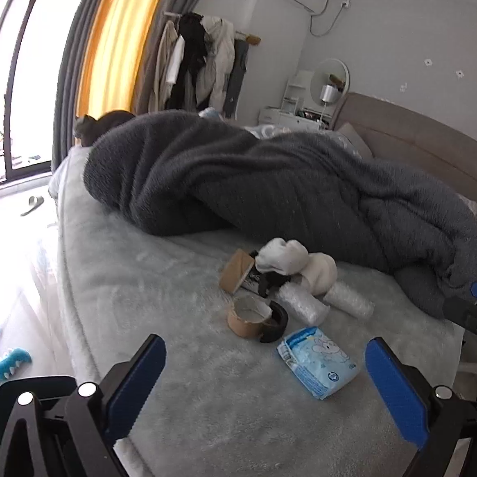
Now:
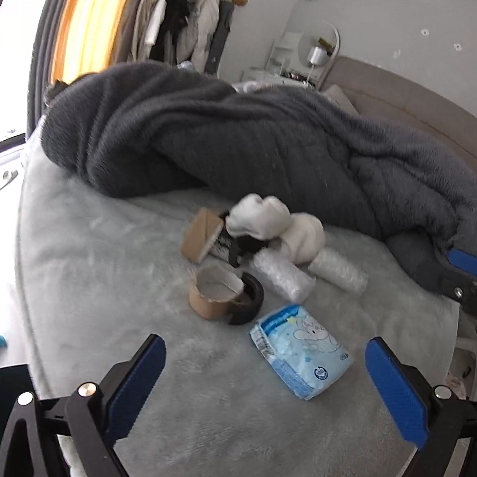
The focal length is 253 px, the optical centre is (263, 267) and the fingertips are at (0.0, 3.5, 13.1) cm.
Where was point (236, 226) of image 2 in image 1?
[263, 264]
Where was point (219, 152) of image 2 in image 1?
[247, 200]
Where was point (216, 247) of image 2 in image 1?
[247, 281]
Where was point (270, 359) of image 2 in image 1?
[293, 367]
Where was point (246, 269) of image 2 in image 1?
[273, 299]
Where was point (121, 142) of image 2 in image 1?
[164, 188]
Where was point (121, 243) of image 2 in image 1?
[167, 275]
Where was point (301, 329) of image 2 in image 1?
[318, 345]
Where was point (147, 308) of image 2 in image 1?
[193, 328]
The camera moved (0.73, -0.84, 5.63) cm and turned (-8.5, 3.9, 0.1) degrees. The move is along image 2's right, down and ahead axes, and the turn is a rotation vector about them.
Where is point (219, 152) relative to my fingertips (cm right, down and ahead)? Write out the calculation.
In image 1: (247, 200)
Lens distortion: too large to triangulate
Estimated depth ≈ 29.4 cm
Right of the camera ≈ -5.7 cm
Down from the camera ≈ -14.5 cm
Offset = (right, down, depth) - fingertips = (-5.7, -14.5, 29.4) - (0.0, 3.5, 13.1) = (-5.7, -18.0, 16.3) cm
Is that point where the fingertips would close? no
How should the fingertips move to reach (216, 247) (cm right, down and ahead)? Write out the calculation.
In image 1: (247, 281)
Lens distortion: too large to triangulate
Estimated depth ≈ 26.5 cm
Right of the camera ≈ -5.1 cm
Down from the camera ≈ -2.1 cm
Offset = (right, down, depth) - fingertips = (-5.1, -2.1, 26.5) - (0.0, 3.5, 13.1) = (-5.1, -5.6, 13.4) cm
Is that point where the fingertips would close? no
